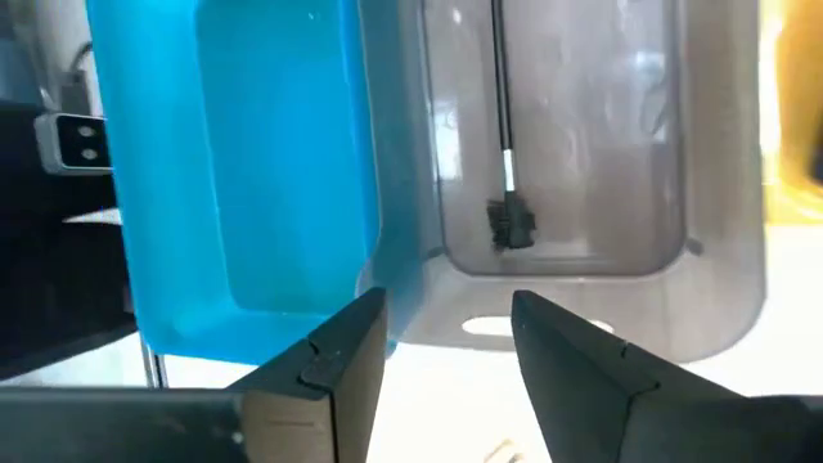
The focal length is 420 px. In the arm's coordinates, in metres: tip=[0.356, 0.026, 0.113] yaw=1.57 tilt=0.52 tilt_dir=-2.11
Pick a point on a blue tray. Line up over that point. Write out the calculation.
Blue tray: at (233, 79)
Spot straight below the gripper: (534, 248)
Error right in the image ~ -0.215 m
Error up in the image ~ 0.111 m
Image right, in the arm's axes = (cos(yaw), sin(yaw)) = (cos(1.57), sin(1.57)) = (0.001, 1.000)
Image up, in the arm's axes = (-sin(yaw), cos(yaw)) = (-1.000, 0.001)
Move = error right * image right + error up * image up = -0.215 * (0.001, 1.000) + 0.111 * (-1.000, 0.001) = (-0.111, -0.215) m
Target = tip + move = (0.356, 0.026) + (-0.111, -0.215) = (0.245, -0.189) m
Distance to move = sqrt((-0.111)**2 + (-0.215)**2) = 0.242 m
Lined up before moving (within 0.02 m)? 0.242 >= 0.02, so no
